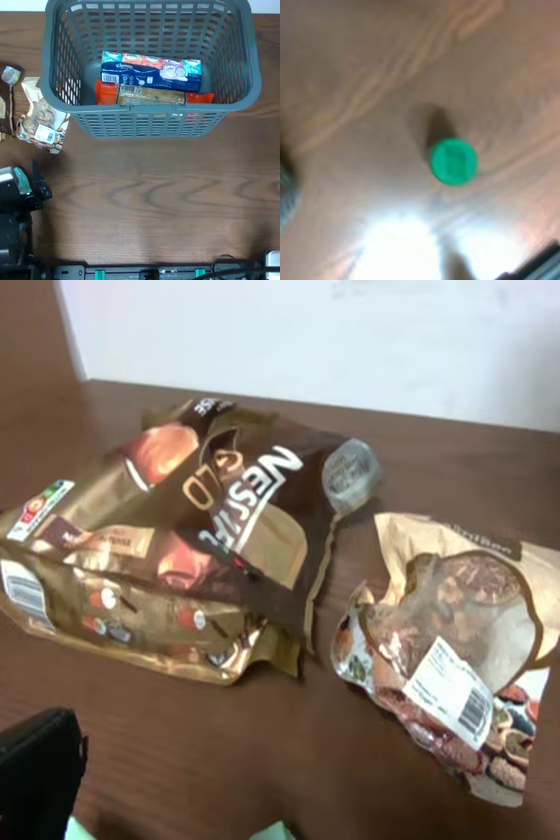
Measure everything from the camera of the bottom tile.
end effector tip to the brown Nestle Gold bag near (x=168, y=536) distance:
21 centimeters
